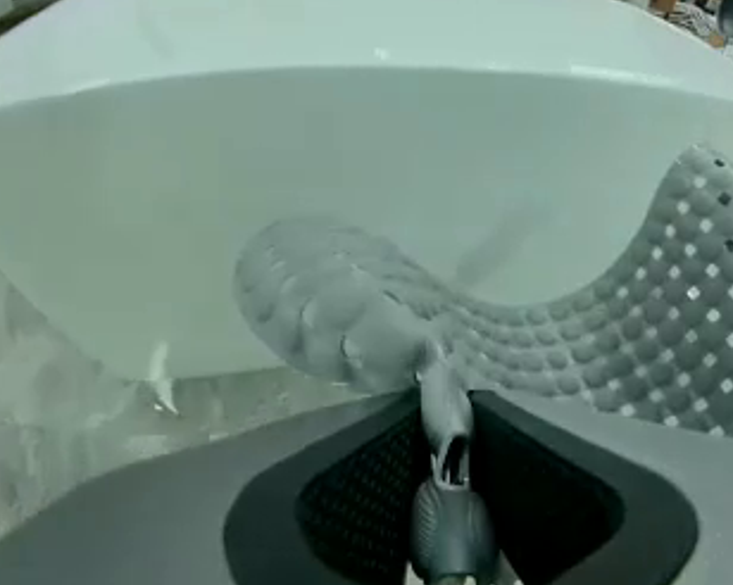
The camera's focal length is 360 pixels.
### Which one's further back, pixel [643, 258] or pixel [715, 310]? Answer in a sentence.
Pixel [643, 258] is farther.

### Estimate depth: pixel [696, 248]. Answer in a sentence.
It's roughly 232 millimeters from the lens.

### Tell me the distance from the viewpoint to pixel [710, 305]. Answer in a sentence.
The depth is 214 millimeters.

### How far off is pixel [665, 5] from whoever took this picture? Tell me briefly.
Around 1962 millimeters.

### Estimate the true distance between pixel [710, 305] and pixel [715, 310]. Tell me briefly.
Just about 6 millimeters.

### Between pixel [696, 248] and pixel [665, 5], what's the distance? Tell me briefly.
Best guess: 4066 millimeters.

